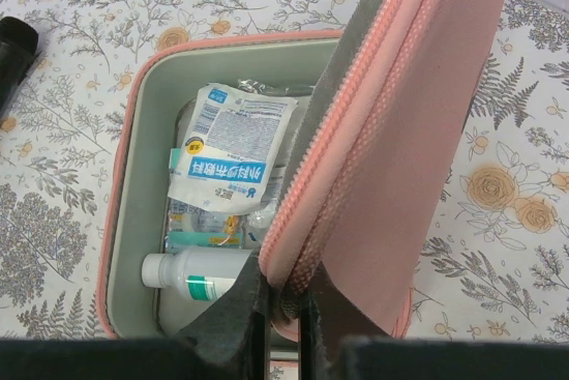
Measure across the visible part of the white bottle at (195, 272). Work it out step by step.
True size: about 4.3 cm
Edges: (194, 299), (197, 246)
Size in pixels = sqrt((197 - 194)^2 + (299 - 246)^2) = 53 px
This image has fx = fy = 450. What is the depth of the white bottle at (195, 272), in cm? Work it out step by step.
Distance = focal length * true size / size in pixels = 450 * 4.3 / 53 = 36.5 cm
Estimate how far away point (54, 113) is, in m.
0.494
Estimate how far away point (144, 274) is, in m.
0.375
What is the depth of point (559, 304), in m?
0.347
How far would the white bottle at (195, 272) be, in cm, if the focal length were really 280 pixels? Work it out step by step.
Distance = focal length * true size / size in pixels = 280 * 4.3 / 53 = 22.7 cm
